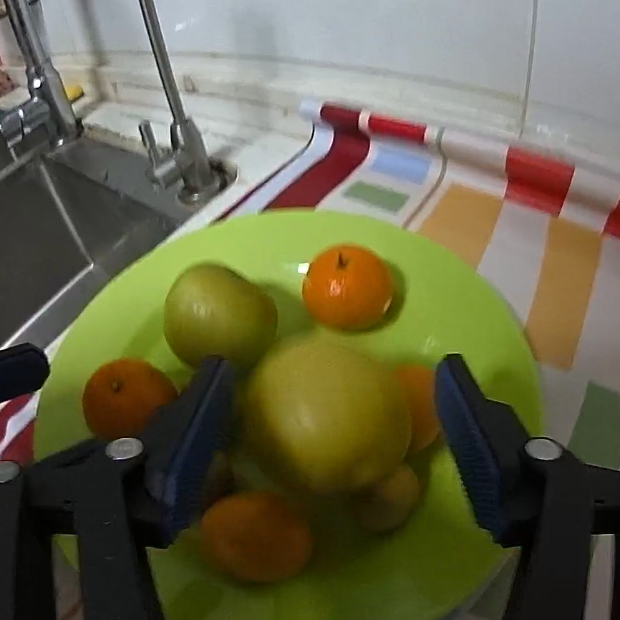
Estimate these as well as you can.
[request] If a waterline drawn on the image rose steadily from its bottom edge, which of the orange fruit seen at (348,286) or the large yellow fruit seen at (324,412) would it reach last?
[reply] The orange fruit.
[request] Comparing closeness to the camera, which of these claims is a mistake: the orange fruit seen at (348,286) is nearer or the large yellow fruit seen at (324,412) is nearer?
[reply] The orange fruit is nearer.
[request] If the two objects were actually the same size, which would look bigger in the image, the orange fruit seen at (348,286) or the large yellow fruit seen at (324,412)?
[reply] The large yellow fruit.
